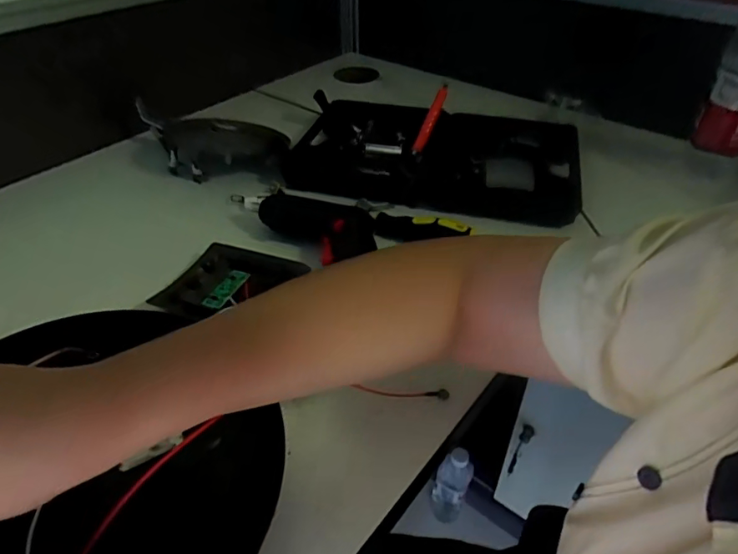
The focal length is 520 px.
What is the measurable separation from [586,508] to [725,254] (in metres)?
0.154

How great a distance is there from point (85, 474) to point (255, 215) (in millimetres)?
356

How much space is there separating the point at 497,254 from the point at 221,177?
0.408 meters

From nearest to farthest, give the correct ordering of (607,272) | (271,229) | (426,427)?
1. (607,272)
2. (426,427)
3. (271,229)

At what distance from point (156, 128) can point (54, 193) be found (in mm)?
158

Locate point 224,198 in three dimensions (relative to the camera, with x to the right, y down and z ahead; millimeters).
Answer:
(-164, -89, 589)

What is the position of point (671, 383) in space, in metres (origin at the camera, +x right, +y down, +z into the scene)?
(0.142, 0.050, 0.243)

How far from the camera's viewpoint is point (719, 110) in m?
0.580

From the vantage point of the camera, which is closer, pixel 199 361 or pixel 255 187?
pixel 199 361

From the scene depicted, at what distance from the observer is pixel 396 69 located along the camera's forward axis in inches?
33.81

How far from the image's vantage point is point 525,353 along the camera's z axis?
0.311 metres

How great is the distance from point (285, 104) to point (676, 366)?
0.667m

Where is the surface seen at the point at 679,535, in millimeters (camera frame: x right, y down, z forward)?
(132, 110, 220)

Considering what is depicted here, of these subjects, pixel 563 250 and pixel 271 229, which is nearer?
pixel 563 250

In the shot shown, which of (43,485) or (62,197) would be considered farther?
(62,197)

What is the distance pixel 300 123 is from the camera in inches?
29.35

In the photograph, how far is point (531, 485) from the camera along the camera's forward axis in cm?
83.1

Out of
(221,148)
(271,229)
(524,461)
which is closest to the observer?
(271,229)

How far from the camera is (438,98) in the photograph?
27.14 inches

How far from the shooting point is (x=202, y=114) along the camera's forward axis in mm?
695

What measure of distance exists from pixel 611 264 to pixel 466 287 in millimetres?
82

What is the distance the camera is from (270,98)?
0.780 m

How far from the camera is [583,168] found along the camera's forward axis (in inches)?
24.49
